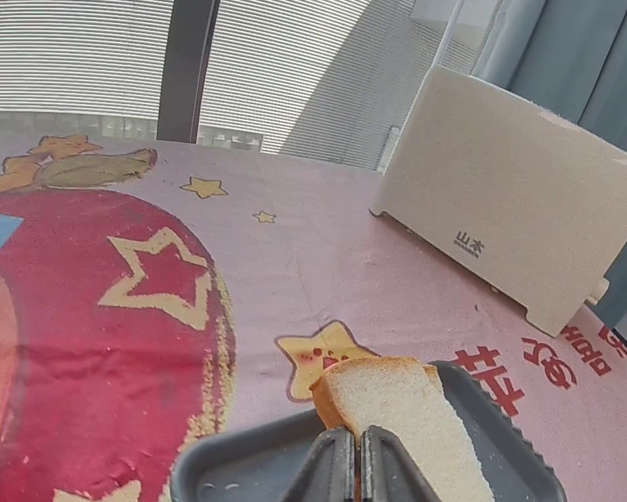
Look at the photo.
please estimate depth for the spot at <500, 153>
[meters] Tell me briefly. I'd say 0.252 meters.
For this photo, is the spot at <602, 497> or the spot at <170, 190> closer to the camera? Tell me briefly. Going with the spot at <602, 497>.
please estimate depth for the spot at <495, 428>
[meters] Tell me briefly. I'd estimate 0.154 meters.
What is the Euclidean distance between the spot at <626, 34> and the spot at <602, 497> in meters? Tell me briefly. Somewhere around 0.997 meters.
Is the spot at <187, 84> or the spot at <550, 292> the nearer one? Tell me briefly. The spot at <550, 292> is closer.
